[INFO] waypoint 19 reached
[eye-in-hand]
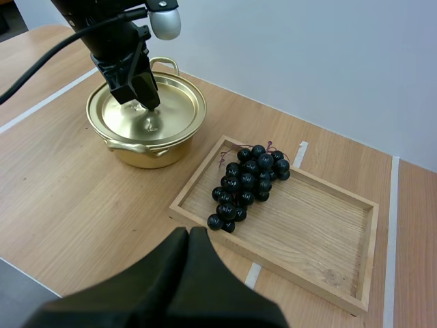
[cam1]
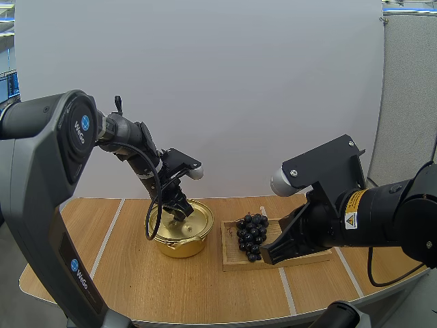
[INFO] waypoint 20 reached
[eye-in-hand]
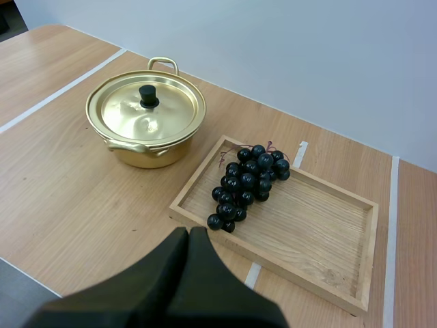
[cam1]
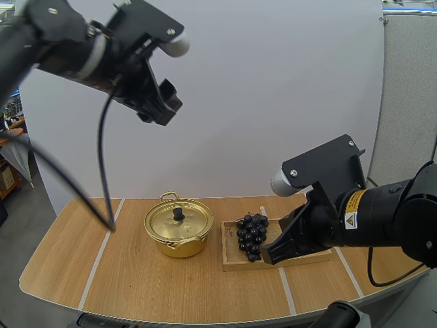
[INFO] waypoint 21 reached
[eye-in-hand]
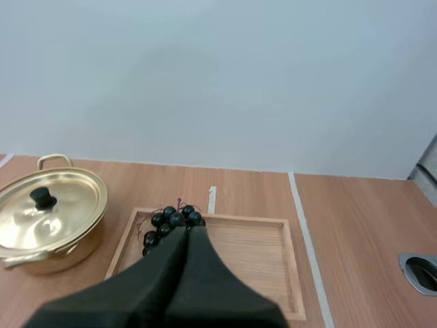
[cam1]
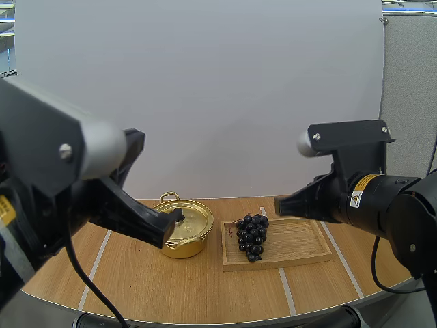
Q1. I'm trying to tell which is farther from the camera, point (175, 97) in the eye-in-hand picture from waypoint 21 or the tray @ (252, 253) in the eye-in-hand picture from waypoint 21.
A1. point (175, 97) in the eye-in-hand picture from waypoint 21

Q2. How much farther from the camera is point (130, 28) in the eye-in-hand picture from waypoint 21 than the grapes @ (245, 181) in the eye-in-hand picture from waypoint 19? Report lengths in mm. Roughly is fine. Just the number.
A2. 59

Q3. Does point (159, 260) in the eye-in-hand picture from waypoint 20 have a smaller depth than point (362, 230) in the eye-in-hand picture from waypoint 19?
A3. yes

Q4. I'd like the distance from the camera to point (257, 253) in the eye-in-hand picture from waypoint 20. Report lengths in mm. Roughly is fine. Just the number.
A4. 320

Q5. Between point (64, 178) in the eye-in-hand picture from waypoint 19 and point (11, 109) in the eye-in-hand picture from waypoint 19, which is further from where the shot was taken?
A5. point (11, 109) in the eye-in-hand picture from waypoint 19

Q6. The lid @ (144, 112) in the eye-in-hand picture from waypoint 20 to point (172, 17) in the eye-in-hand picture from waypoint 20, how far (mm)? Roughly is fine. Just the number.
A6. 241

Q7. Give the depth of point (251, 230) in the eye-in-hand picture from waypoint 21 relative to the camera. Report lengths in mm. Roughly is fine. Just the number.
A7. 437

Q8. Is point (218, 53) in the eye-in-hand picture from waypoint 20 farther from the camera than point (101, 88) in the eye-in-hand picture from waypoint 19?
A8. yes

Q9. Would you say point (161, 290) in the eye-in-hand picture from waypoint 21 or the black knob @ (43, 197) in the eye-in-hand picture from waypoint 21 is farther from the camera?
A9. black knob @ (43, 197) in the eye-in-hand picture from waypoint 21

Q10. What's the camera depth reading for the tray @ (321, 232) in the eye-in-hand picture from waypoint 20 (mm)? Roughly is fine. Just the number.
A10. 363

